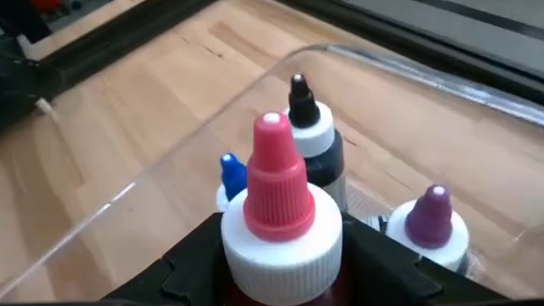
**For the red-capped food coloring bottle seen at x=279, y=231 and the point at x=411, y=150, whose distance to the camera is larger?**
the point at x=411, y=150

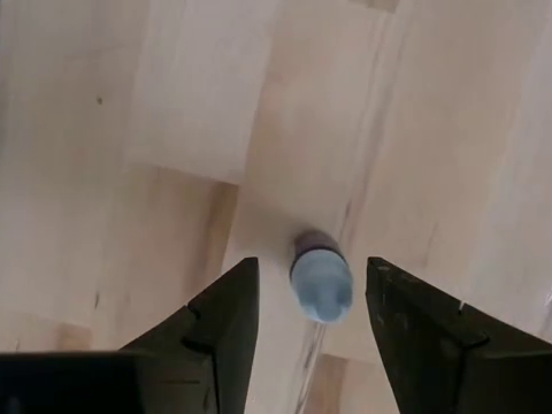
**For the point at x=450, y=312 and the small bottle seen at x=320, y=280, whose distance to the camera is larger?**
the small bottle seen at x=320, y=280

